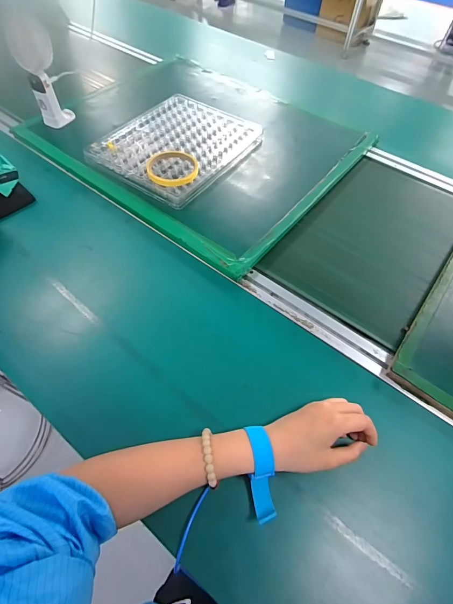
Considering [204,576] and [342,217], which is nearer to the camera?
[204,576]

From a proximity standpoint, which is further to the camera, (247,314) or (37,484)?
(247,314)

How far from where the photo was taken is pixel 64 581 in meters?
0.24

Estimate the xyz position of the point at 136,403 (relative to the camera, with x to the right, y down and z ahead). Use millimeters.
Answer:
(-114, 128, 411)

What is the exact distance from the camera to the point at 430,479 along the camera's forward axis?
374 mm

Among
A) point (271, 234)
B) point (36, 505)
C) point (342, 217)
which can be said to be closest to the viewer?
point (36, 505)

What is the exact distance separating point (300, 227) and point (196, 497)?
0.44m

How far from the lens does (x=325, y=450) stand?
335 millimetres

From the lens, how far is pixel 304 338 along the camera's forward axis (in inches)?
17.52

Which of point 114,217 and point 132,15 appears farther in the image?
point 132,15

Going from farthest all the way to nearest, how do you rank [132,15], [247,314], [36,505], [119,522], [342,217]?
[132,15] > [342,217] > [247,314] > [119,522] > [36,505]

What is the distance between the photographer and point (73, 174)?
62.0 centimetres

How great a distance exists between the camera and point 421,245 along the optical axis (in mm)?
577

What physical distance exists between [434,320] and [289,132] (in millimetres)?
517

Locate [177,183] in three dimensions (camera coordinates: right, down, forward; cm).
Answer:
(-8.6, -20.9, 57.7)

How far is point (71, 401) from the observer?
40.6 centimetres

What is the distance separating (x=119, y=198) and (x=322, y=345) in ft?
1.40

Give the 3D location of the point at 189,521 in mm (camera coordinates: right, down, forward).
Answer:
(-38, 226, 336)

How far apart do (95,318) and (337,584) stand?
419 mm

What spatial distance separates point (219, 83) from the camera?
82.4cm

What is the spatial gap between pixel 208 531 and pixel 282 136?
2.401 feet

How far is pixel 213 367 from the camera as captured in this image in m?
0.43

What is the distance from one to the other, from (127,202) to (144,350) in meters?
0.28
